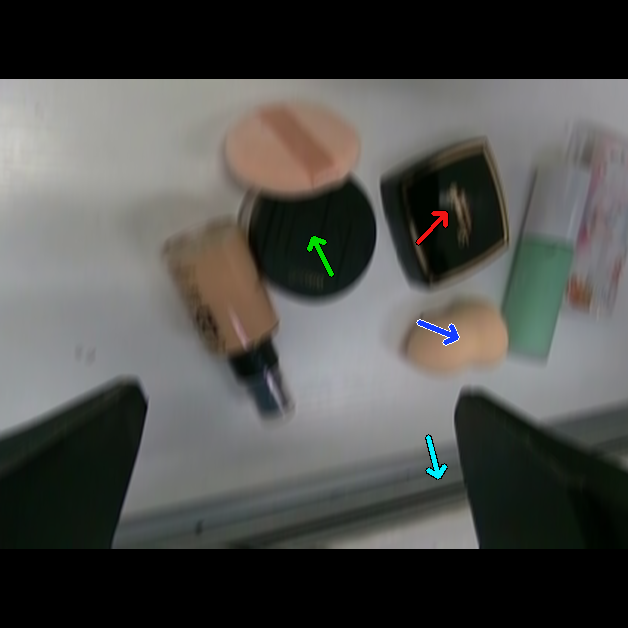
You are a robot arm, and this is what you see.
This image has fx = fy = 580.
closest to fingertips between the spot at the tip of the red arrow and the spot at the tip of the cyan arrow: the spot at the tip of the red arrow
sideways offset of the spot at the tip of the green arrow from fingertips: right by 0.002 m
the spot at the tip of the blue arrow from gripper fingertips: 0.182 m
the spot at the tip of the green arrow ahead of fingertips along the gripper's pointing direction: 0.118 m
